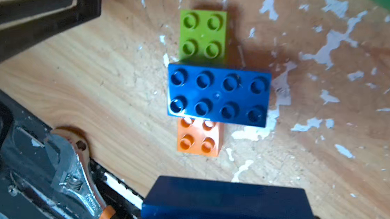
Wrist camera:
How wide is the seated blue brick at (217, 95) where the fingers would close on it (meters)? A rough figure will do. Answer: It measures about 0.03 meters.
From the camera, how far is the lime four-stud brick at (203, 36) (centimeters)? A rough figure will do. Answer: Roughly 16 centimeters.
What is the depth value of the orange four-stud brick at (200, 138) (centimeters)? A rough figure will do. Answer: Maybe 17 centimeters.
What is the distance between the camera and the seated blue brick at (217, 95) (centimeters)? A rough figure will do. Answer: About 14 centimeters from the camera.
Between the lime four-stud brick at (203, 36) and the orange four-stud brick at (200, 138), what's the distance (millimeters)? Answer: Roughly 68 millimeters in a straight line.
